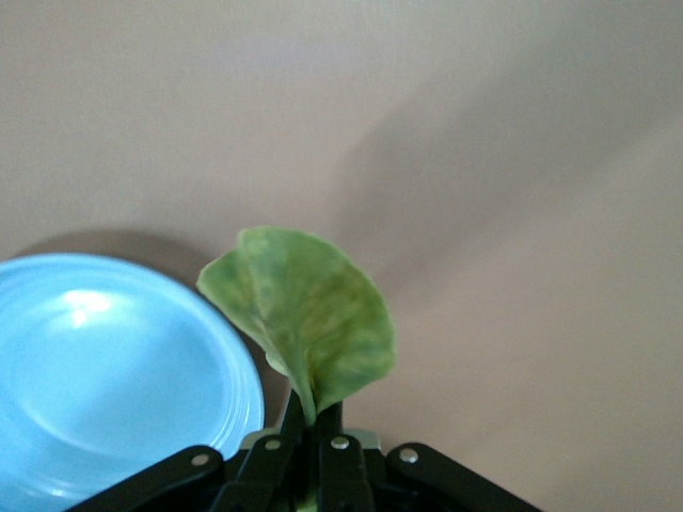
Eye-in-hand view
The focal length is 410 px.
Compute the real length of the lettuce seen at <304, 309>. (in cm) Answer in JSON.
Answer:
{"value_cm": 7.5}
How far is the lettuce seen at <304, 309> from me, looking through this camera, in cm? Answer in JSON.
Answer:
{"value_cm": 15.2}
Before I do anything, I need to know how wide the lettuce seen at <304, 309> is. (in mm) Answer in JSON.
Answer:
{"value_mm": 47}
